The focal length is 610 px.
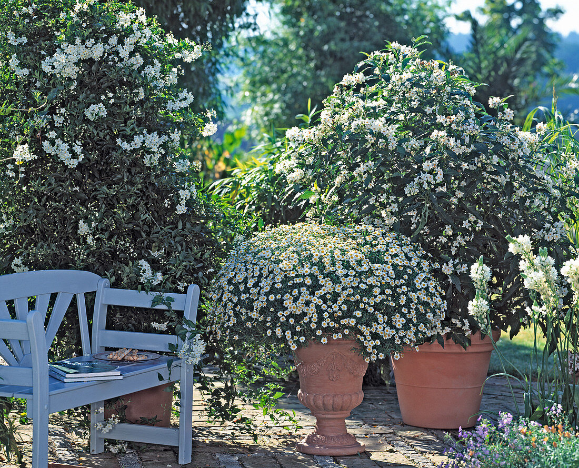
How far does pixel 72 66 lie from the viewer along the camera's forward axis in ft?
9.18

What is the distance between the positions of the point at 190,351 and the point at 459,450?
1.21 meters

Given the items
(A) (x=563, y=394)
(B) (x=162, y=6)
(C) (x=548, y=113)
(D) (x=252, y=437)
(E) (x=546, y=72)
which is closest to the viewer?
(A) (x=563, y=394)

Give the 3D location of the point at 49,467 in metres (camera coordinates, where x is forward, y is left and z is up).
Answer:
(2.64, 1.04, -1.01)

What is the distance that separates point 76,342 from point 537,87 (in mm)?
15573

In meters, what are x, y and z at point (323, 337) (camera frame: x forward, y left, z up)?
(2.70, -0.15, -0.46)

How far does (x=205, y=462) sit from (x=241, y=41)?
50.1 ft

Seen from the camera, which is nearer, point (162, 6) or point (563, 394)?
point (563, 394)

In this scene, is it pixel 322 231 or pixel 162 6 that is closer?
pixel 322 231

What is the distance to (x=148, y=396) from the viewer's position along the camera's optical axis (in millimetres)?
3029

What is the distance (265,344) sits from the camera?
280 centimetres

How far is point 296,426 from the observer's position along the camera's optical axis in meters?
3.21

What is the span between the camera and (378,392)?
414 centimetres

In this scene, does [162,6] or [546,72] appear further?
[546,72]

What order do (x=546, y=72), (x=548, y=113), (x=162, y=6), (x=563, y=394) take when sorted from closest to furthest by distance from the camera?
1. (x=563, y=394)
2. (x=548, y=113)
3. (x=162, y=6)
4. (x=546, y=72)

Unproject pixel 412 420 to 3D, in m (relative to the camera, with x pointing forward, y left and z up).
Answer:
(3.32, -0.67, -1.02)

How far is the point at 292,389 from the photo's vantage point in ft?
13.8

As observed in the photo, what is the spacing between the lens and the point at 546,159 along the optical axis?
133 inches

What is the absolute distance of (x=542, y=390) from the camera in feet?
8.59

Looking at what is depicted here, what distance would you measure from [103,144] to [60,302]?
2.52 ft

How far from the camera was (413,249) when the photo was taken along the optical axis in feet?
9.93

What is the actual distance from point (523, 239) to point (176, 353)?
154 cm

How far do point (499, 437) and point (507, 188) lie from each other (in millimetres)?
1336
